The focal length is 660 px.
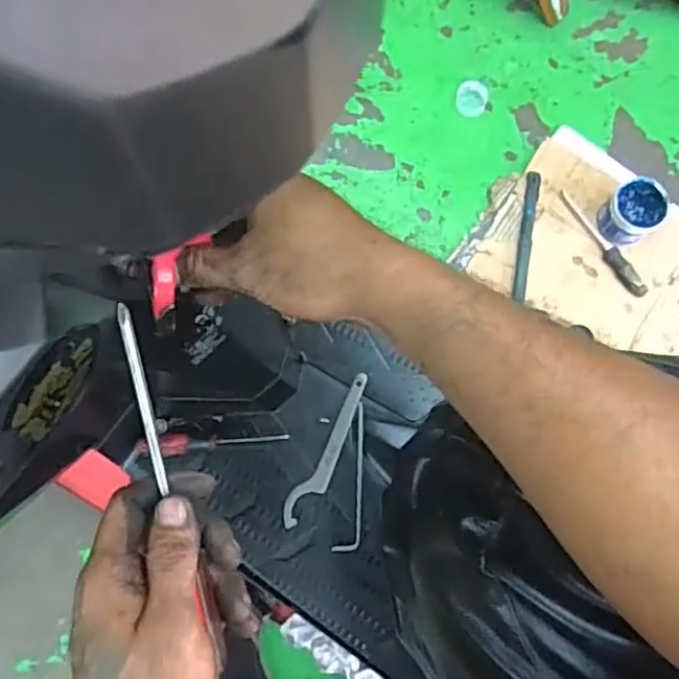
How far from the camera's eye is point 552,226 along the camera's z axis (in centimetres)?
124.9

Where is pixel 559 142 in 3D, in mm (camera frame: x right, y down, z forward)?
(438, -389, 1289)

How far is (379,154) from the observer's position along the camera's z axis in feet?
4.27

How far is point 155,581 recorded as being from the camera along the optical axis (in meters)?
0.30

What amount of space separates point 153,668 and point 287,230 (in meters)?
0.21

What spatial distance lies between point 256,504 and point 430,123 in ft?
2.92

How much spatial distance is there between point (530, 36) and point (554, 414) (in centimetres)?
131.0

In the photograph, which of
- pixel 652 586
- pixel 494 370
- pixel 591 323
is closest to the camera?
pixel 652 586

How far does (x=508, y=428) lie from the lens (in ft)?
0.90

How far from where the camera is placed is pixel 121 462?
75.0cm

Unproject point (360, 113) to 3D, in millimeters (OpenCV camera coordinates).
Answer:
(45, -442, 1309)

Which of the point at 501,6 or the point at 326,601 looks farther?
the point at 501,6

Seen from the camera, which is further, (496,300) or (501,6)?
(501,6)

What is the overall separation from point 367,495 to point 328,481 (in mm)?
46

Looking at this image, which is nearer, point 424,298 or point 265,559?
point 424,298

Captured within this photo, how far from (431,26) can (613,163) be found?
46.1 cm

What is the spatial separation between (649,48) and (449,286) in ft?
4.32

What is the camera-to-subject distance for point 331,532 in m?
0.71

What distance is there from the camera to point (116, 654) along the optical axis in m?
0.29

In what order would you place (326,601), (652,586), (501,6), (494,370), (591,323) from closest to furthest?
1. (652,586)
2. (494,370)
3. (326,601)
4. (591,323)
5. (501,6)

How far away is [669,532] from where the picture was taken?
0.23m

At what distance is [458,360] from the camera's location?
0.938 feet

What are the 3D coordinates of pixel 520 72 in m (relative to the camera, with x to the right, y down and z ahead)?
(0.370, -0.539, 1.331)
